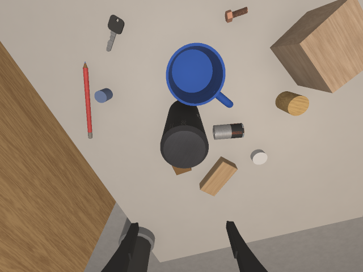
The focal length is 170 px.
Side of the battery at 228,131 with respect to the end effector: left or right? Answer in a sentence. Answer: With the gripper as reference, the battery at 228,131 sits to the right.
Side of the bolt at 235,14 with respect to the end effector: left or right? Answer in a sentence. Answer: With the gripper as reference, the bolt at 235,14 sits to the right.
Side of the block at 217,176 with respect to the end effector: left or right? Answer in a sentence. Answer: With the gripper as reference, the block at 217,176 sits to the right.
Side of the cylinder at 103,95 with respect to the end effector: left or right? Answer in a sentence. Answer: With the gripper as reference, the cylinder at 103,95 sits to the left.
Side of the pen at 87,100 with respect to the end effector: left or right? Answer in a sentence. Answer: With the gripper as reference, the pen at 87,100 sits to the left.
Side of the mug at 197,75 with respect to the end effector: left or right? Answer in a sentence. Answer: With the gripper as reference, the mug at 197,75 sits to the right.
